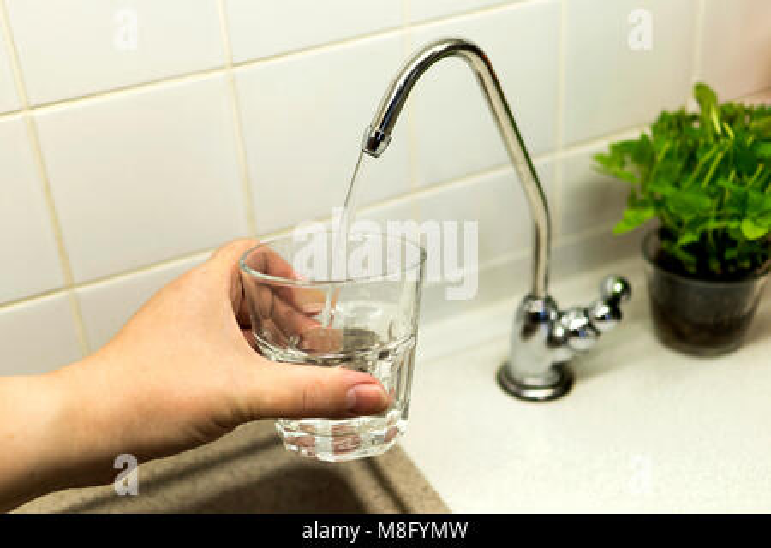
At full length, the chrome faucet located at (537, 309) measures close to 9 in.
